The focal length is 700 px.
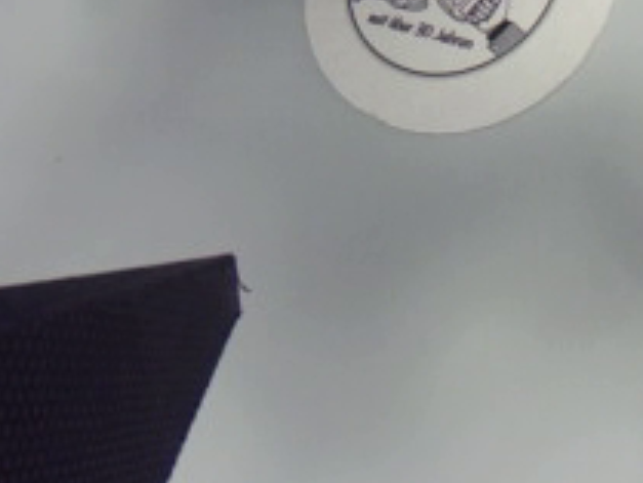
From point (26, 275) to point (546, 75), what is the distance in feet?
0.745

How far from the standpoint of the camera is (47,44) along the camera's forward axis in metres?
0.296

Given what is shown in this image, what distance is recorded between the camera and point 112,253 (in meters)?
0.259

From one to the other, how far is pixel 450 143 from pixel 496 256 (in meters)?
0.035

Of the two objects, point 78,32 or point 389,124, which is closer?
point 389,124

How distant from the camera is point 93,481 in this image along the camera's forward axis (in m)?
0.079

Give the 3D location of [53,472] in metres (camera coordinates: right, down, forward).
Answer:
(-0.030, 0.026, 0.071)

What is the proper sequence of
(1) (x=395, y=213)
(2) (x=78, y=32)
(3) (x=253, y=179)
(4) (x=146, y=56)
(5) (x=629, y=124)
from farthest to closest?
(2) (x=78, y=32), (4) (x=146, y=56), (3) (x=253, y=179), (1) (x=395, y=213), (5) (x=629, y=124)

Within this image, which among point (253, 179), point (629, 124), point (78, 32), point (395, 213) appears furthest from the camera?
point (78, 32)

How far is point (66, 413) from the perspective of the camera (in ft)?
0.243

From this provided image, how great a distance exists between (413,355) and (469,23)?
0.097 m

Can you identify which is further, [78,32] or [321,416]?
[78,32]

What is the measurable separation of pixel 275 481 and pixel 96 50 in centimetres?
18.2

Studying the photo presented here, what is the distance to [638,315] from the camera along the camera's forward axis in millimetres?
165

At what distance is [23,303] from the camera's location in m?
0.074

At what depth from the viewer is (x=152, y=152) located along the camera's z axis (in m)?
0.253

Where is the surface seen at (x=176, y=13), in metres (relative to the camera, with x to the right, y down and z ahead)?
(-0.057, -0.084, 0.254)

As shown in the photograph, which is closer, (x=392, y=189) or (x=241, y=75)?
(x=392, y=189)

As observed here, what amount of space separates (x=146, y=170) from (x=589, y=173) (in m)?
0.157

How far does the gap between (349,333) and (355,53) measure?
0.085 metres

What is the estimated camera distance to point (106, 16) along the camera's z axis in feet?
0.906

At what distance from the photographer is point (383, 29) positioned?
0.208 metres

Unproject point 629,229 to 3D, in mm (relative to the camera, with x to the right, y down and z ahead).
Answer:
(78, -1, 167)
